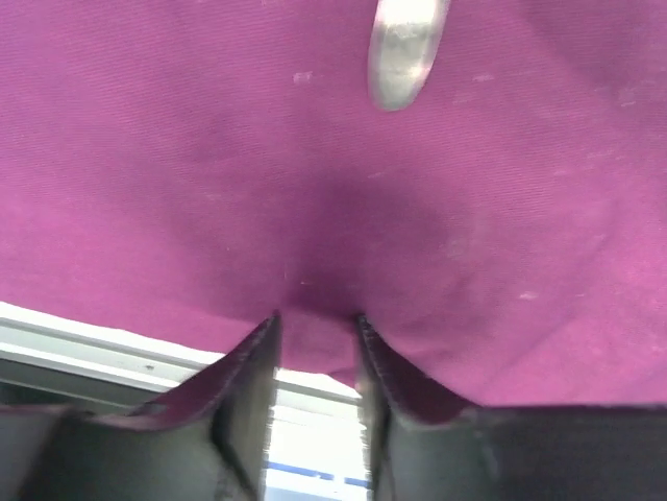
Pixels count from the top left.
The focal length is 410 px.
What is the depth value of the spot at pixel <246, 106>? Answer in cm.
10.0cm
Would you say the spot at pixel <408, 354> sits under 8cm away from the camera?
No
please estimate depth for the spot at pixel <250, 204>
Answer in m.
0.119m
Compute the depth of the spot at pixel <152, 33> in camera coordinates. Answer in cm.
9.2cm
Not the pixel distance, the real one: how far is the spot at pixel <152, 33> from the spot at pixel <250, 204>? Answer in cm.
4.8cm
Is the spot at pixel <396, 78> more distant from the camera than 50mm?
Yes
